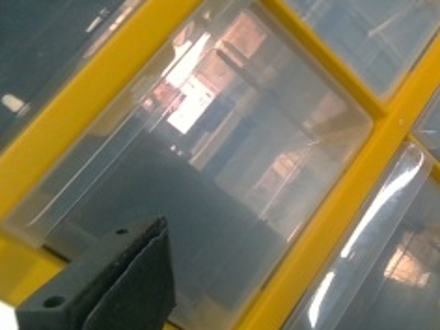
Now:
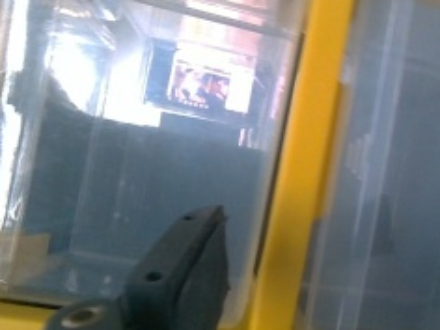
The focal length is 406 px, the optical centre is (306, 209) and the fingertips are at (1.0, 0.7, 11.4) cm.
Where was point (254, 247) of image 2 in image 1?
[252, 292]
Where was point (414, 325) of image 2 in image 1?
out of view
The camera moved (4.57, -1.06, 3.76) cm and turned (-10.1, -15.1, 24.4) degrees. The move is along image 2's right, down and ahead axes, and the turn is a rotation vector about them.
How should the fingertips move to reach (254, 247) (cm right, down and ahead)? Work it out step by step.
Match in image 1: (252, 292)
Lens distortion: small
With the camera's turn undone = (252, 292) rotated by (10.1, 15.1, -24.4) degrees = (380, 214)
Disparity in x = 380 - 254 = 126 px
Pixels from centre = 380 - 306 = 74 px
Depth = (focal length * move right - pixels from centre * move ahead) / disparity = (406 * 4.57 - 74 * 3.76) / 126 = (1855.42 - 278.24) / 126 = 1577.18 / 126 = 12.5 cm
Right of the camera = (x - centre x) * depth / focal length = (254 - 306) * 12.5 / 406 = -1.6 cm
Down from the camera = (y - centre y) * depth / focal length = (247 - 209) * 12.5 / 406 = 1.2 cm
Offset = (right, down, depth) - fingertips = (-1.6, 1.2, 12.5) - (1.0, 0.7, 11.4) = (-2.6, 0.5, 1.1) cm
Between the fingers? maybe
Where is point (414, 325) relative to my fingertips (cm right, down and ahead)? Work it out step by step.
Match in image 1: out of view, so can't triangulate
Depth by eye ≈ 13.2 cm
Right of the camera = (x - centre x) * depth / focal length = (414 - 306) * 13.2 / 406 = 3.5 cm
Down from the camera = (y - centre y) * depth / focal length = (325 - 209) * 13.2 / 406 = 3.8 cm
Offset = (right, down, depth) - fingertips = (3.5, 3.8, 13.2) - (1.0, 0.7, 11.4) = (2.5, 3.1, 1.8) cm
Between the fingers? no
